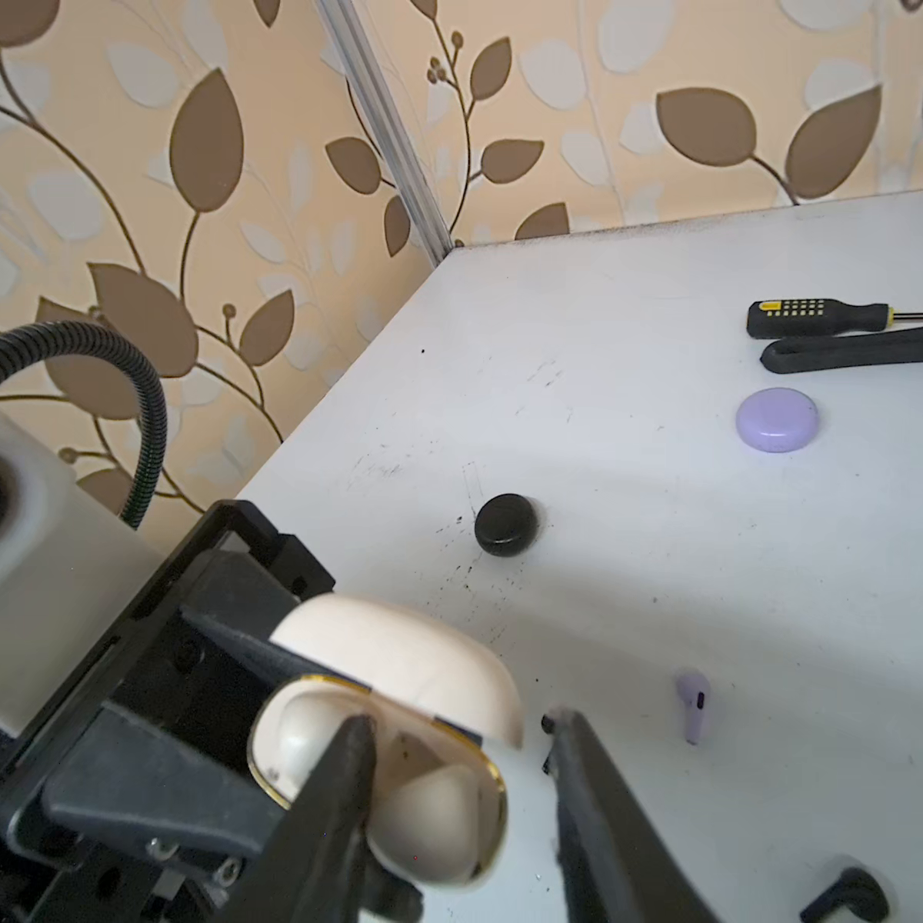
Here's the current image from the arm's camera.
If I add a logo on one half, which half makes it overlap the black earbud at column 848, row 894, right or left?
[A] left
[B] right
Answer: [B] right
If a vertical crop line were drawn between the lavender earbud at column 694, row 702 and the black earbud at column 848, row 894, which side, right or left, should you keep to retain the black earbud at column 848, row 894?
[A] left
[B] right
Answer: [B] right
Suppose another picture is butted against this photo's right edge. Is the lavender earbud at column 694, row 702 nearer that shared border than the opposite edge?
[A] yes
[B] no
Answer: [A] yes
